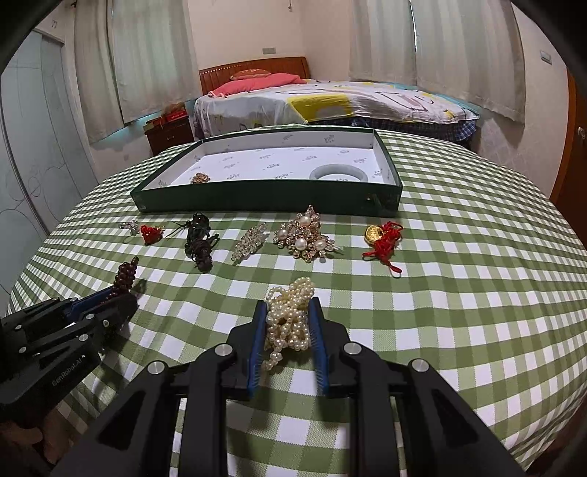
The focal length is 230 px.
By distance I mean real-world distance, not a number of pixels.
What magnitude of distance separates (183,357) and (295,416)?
0.076 metres

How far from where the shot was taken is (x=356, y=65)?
59.49 inches

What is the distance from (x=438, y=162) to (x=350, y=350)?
372 mm

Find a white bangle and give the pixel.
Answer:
[338, 169]

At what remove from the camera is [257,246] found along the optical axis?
18.6 centimetres

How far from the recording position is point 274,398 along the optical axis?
99 mm

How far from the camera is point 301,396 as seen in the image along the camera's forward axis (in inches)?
3.87

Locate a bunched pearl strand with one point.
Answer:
(290,319)

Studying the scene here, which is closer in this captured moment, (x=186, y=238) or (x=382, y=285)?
(x=382, y=285)

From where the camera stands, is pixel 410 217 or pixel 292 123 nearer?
pixel 410 217

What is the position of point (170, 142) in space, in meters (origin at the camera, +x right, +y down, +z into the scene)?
(-1.123, -1.055, 1.780)

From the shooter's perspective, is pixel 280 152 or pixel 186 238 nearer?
pixel 186 238

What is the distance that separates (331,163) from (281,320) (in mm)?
250

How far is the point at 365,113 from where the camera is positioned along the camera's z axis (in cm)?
62.1

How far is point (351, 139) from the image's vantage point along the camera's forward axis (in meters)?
0.329

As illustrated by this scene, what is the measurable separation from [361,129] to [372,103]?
1.541 feet

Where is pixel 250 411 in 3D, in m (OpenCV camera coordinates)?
(-0.019, 0.083, 0.094)

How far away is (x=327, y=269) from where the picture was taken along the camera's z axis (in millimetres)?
160

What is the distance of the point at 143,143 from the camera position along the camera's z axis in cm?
188.9
